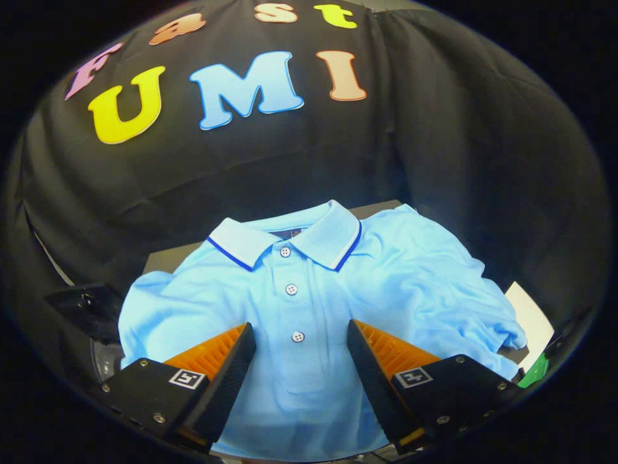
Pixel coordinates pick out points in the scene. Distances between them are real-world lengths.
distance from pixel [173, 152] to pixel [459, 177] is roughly 105 cm
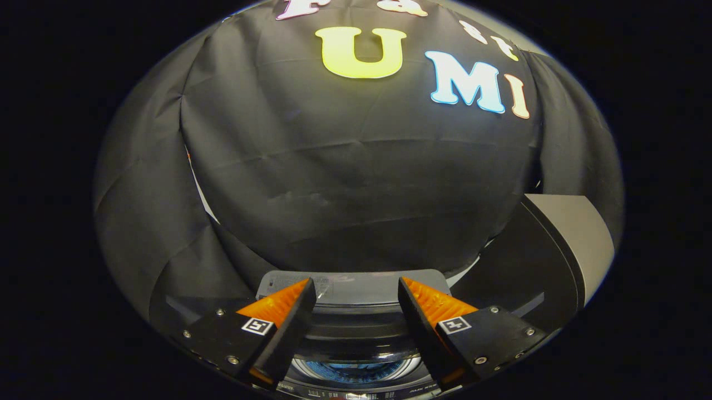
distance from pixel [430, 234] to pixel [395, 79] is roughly 80 cm
